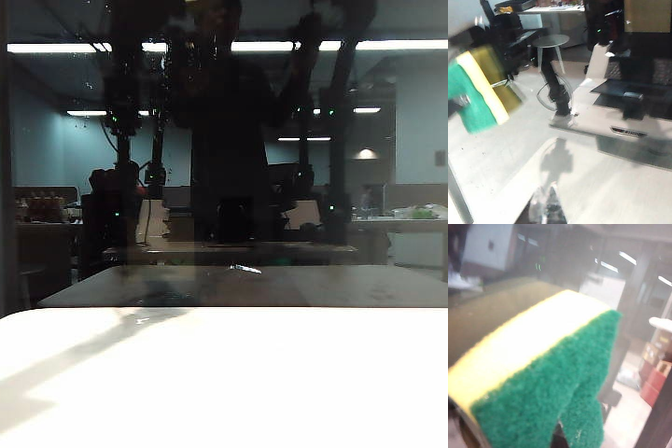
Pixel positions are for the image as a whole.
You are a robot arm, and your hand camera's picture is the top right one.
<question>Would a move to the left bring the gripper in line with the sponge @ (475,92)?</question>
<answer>Yes</answer>
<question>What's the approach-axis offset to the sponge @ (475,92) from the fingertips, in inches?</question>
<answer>9.6 in.</answer>
